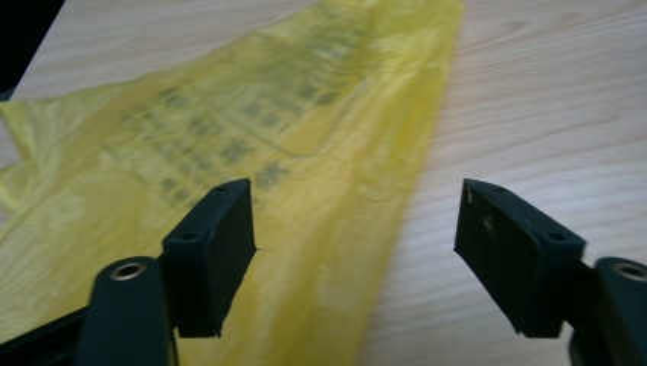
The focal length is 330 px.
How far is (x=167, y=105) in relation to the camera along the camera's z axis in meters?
0.199

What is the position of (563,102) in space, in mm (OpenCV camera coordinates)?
(130, -44, 178)

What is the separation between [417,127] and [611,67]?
4.92 inches

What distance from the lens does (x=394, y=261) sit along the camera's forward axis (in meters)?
0.134

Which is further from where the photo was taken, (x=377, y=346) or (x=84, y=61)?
(x=84, y=61)

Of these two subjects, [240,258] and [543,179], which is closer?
[240,258]

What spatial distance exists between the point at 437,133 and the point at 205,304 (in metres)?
0.142

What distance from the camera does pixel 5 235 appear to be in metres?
0.153

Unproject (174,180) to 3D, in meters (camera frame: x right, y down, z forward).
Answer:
(-0.075, -0.002, 0.165)

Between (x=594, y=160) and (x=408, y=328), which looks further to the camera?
(x=594, y=160)

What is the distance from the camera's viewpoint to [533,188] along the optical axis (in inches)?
5.87

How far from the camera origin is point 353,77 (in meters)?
0.202

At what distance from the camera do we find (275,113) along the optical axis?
0.188m

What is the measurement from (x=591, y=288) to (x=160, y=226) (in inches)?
6.03

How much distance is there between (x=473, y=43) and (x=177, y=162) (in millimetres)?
196

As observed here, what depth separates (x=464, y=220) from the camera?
97 millimetres

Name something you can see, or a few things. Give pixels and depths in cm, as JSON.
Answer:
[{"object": "bag", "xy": [267, 153], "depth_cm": 17.2}]

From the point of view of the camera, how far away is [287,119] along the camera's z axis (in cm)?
18.5
